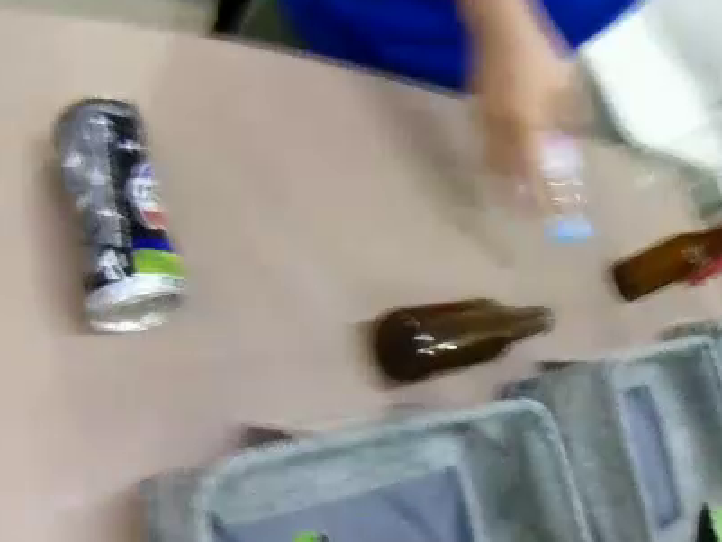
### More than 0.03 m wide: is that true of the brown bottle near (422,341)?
yes

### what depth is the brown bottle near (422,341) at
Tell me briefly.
The brown bottle near (422,341) sits 449 mm from the camera.

